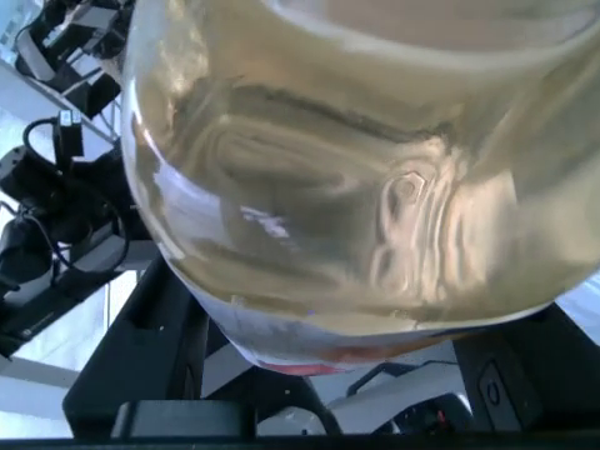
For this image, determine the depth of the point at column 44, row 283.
0.531 meters
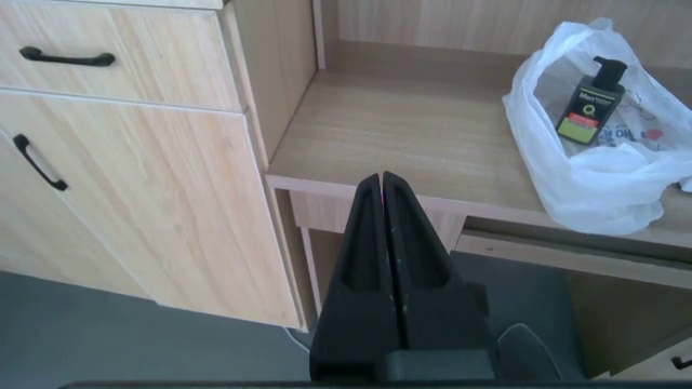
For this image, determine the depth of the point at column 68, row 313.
0.985 meters
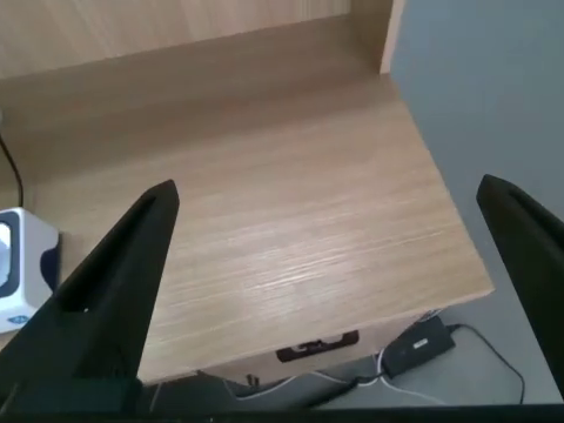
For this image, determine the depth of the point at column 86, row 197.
0.454 meters
